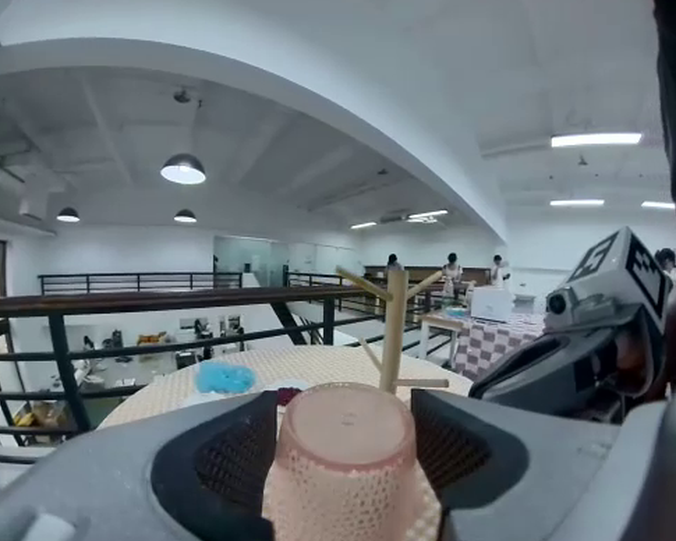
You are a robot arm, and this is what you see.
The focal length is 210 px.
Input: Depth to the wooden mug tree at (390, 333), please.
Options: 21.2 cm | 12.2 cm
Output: 21.2 cm
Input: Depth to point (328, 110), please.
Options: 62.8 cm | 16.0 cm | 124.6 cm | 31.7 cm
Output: 124.6 cm
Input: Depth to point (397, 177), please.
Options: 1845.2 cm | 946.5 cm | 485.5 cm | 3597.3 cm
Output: 485.5 cm
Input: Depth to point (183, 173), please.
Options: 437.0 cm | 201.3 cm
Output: 201.3 cm
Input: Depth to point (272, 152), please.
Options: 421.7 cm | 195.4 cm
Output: 421.7 cm
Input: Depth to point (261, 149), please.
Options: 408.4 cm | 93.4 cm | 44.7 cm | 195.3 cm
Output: 408.4 cm
